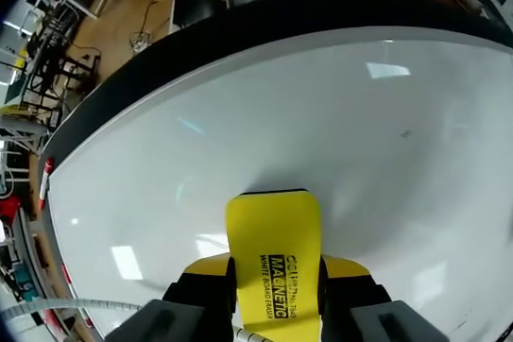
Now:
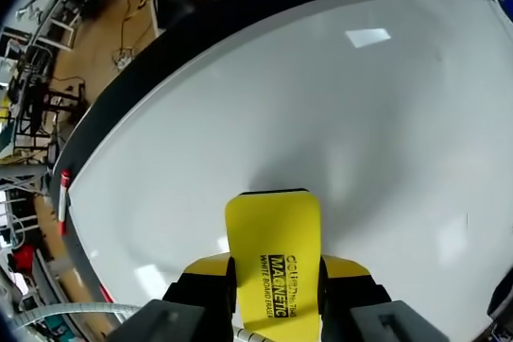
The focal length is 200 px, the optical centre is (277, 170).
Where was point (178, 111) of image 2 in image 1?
[117, 151]
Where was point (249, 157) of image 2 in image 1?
[156, 213]
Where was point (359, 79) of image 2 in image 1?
[268, 160]
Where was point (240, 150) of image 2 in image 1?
[150, 205]
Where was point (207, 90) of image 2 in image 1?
[137, 140]
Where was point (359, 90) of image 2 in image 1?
[264, 173]
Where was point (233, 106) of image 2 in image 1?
[151, 163]
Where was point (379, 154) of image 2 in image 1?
hidden
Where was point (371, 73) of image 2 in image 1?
[287, 153]
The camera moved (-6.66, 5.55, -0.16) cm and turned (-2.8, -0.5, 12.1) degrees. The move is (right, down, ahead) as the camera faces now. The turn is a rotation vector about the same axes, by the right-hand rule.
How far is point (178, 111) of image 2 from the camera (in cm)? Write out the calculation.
Match in image 1: (117, 151)
Lens distortion: too large to triangulate
Depth ≈ 14.4 cm
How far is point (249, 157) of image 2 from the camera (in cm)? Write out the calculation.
Match in image 1: (156, 213)
Lens distortion: too large to triangulate
Depth ≈ 13.9 cm
